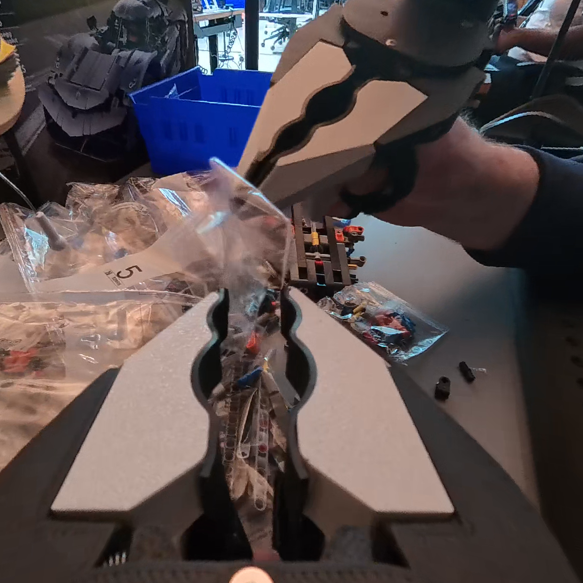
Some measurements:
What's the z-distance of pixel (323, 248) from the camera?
From the viewpoint of this photo, pixel (323, 248) is 0.373 meters away.

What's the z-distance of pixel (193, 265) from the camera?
From the viewpoint of this photo, pixel (193, 265) is 0.330 meters away.

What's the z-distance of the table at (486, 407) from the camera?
From the viewpoint of this photo, the table at (486, 407) is 0.269 meters away.

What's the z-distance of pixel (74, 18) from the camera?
From the viewpoint of this photo, pixel (74, 18) is 0.430 meters away.

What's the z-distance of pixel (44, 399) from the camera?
From the viewpoint of this photo, pixel (44, 399) is 0.212 meters away.

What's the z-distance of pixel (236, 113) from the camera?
From the viewpoint of this photo, pixel (236, 113) is 0.475 meters away.

